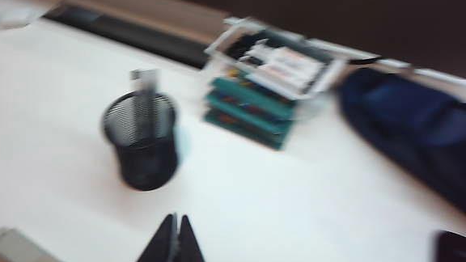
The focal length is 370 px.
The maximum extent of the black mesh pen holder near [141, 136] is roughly 12.7 cm.
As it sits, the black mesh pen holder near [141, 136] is 9.5 cm tall.
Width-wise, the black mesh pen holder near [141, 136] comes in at 7.2 cm.
